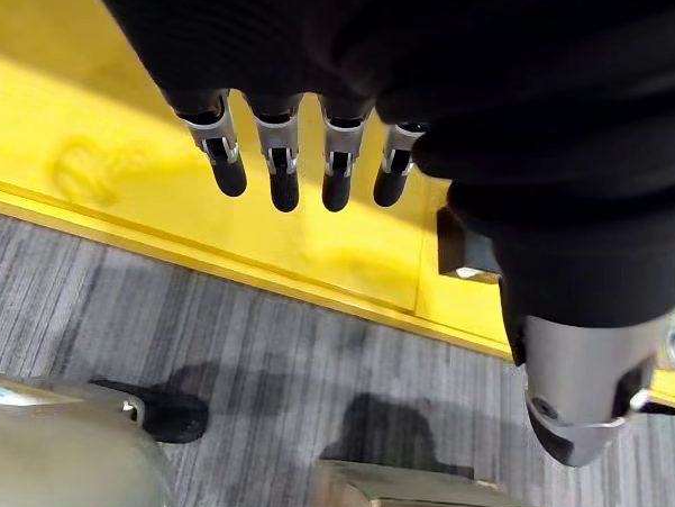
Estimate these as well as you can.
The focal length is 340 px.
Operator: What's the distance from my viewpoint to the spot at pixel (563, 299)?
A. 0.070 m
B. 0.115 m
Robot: A
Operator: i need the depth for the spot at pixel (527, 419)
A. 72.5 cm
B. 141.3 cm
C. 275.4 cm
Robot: A
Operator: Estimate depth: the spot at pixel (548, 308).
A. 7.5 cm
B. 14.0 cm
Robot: A
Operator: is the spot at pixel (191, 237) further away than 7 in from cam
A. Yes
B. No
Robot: A
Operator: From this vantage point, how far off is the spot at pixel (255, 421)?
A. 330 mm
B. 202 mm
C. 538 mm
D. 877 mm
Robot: C
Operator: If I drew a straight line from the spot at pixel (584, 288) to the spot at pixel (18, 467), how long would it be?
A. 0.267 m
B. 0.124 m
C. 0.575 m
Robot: A
